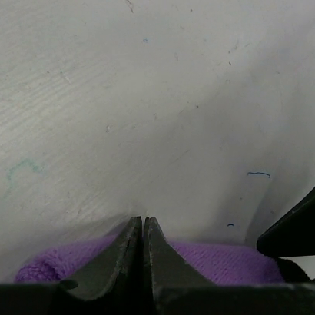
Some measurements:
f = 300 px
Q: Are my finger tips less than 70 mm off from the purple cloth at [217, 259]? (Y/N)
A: Y
